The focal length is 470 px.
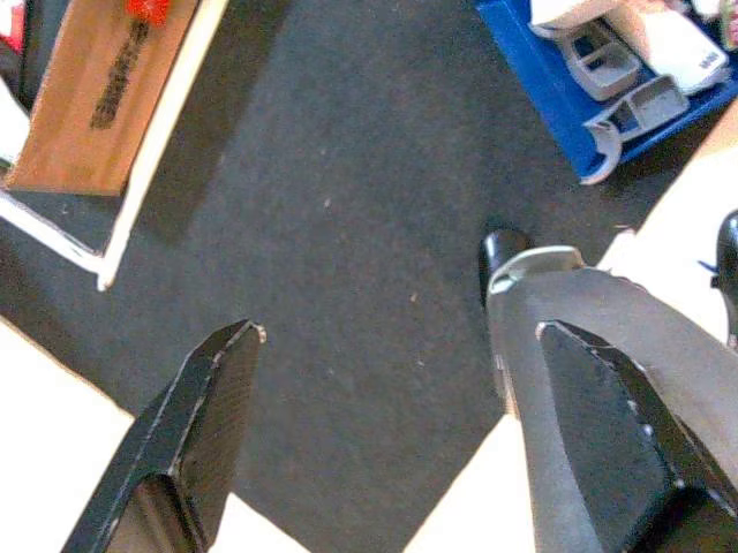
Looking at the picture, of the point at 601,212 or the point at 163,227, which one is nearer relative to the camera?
the point at 601,212

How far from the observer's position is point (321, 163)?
0.645m

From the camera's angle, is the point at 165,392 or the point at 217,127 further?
the point at 217,127

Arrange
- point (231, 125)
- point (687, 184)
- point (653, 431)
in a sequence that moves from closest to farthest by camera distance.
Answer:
point (653, 431)
point (687, 184)
point (231, 125)

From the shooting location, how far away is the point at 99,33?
0.545 m

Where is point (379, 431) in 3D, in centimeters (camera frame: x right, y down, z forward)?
(1.1, 22.6, 69.0)

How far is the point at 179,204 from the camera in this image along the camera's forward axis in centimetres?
70.9

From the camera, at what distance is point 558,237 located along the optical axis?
0.589 meters

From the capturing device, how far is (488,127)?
1.931 feet

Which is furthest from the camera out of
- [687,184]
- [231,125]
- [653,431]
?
[231,125]

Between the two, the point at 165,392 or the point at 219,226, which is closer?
the point at 165,392

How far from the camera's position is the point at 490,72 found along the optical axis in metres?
0.578

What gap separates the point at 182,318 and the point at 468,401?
0.453 meters

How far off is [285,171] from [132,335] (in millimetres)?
382

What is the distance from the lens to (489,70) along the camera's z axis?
0.578 meters

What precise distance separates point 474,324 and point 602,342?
0.538m

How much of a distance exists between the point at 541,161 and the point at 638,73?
0.134 m

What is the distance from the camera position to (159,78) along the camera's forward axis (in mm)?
665

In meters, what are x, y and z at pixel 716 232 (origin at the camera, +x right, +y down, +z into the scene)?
(0.406, -0.053, 0.553)

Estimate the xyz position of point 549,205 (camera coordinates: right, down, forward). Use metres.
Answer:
(0.220, -0.089, 0.586)

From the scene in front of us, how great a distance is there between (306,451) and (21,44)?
2.241ft

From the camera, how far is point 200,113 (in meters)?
0.679
